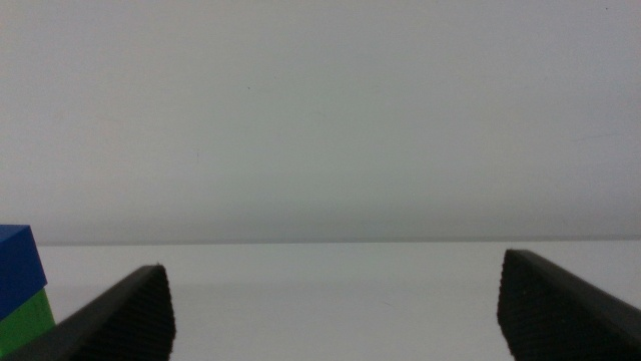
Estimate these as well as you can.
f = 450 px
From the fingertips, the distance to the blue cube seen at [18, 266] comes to 11.8 in.
